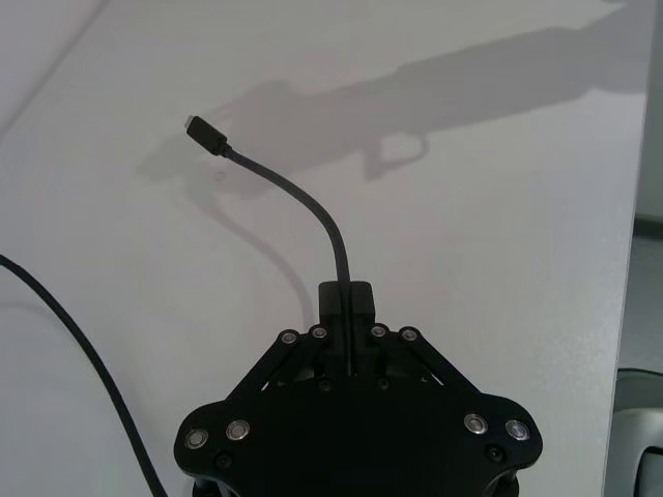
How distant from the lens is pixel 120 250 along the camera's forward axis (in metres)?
0.31

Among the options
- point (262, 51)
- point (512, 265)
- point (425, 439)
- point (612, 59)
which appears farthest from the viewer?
point (262, 51)

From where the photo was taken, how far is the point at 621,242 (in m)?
0.23

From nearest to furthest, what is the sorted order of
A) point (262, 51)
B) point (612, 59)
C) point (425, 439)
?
1. point (425, 439)
2. point (612, 59)
3. point (262, 51)

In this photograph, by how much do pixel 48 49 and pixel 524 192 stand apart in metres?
0.50

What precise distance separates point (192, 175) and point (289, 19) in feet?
0.68

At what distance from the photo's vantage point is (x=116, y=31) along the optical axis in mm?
471

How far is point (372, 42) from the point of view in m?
0.37

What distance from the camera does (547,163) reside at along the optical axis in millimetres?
265

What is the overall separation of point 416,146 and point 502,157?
5.9cm

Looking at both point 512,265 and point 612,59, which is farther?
point 612,59

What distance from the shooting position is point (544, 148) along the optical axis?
0.890ft

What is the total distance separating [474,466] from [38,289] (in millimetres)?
323

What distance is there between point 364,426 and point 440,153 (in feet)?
0.74

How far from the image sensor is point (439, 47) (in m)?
0.35

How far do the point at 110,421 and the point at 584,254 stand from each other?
296 millimetres

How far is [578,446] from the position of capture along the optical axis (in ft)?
0.62

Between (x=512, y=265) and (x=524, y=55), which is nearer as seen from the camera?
(x=512, y=265)

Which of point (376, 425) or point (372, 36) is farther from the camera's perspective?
point (372, 36)

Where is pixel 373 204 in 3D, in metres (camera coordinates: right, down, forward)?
(0.029, -0.031, 0.276)

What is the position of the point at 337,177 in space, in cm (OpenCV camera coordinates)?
(0.5, -5.2, 29.4)

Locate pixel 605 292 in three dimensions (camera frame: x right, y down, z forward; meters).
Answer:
(0.149, 0.023, 0.218)

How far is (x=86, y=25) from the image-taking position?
1.565 feet
